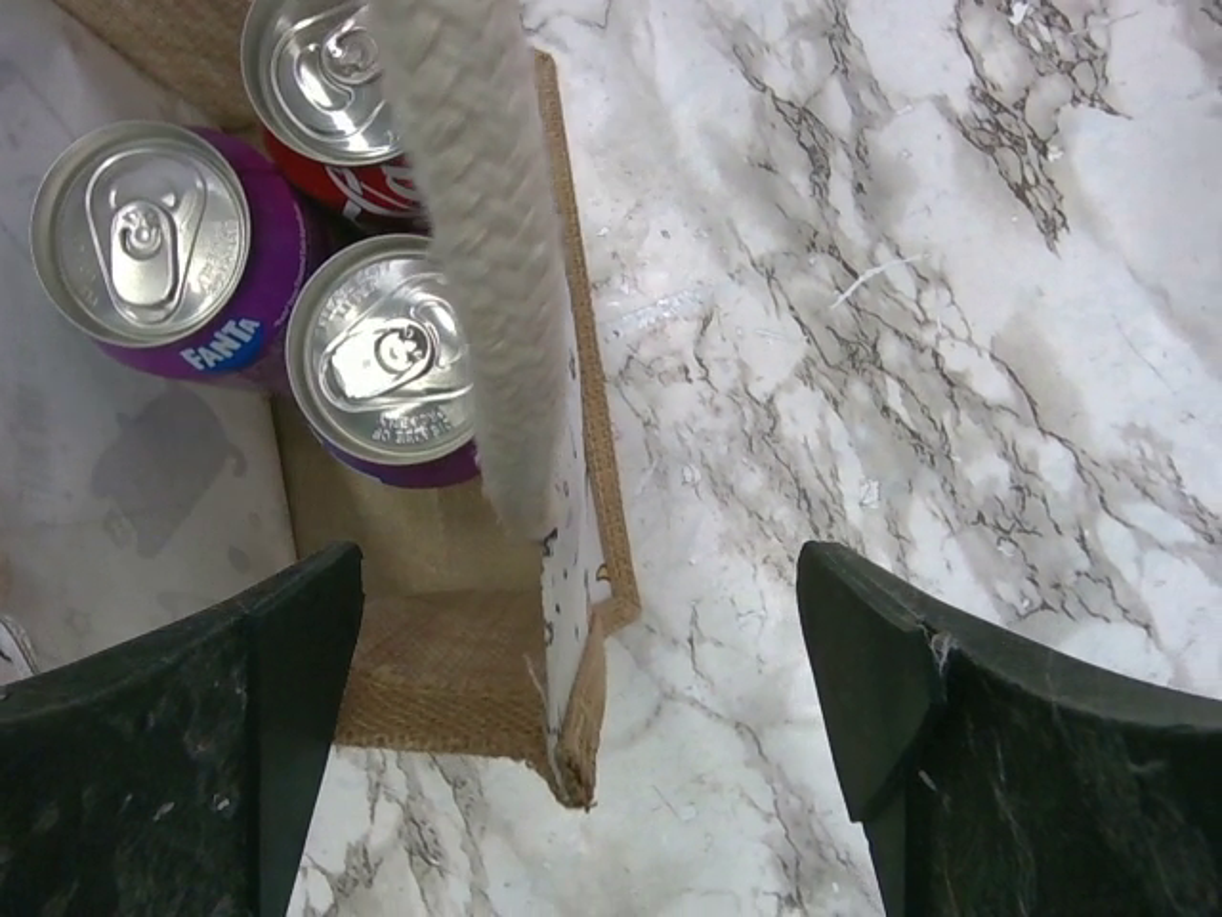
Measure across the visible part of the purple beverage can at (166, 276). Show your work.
Actual span ≈ 6.1 cm
Edges: (139, 370), (210, 130)
Apparent span = √((210 - 139)² + (370 - 130)²) = 250 px
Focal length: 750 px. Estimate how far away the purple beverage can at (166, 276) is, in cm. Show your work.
Distance = focal length · actual span / apparent span = 750 · 6.1 / 250 = 18.3 cm
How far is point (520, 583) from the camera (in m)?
0.286
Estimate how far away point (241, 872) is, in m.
0.097
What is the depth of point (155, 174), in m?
0.177
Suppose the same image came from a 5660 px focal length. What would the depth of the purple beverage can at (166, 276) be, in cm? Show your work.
Distance = focal length · actual span / apparent span = 5660 · 6.1 / 250 = 138.1 cm
